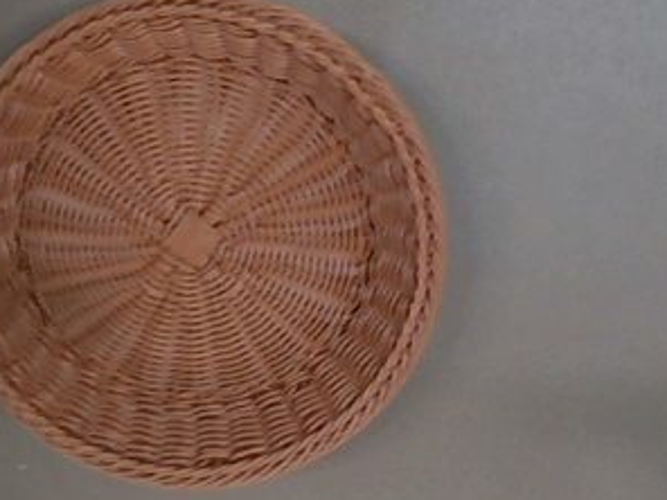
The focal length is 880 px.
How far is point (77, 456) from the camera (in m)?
0.534
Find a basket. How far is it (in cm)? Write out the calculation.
Position in the image: (192, 219)
Edges: (11, 58), (371, 418)
Span in the image = sqrt((371 - 11)**2 + (418 - 58)**2) = 509 px
Physical span ~ 29.1 cm
Distance = focal length * physical span / span in the image = 880 * 29.1 / 509 = 50.3 cm
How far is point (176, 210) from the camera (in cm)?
53.3
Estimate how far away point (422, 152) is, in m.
0.478
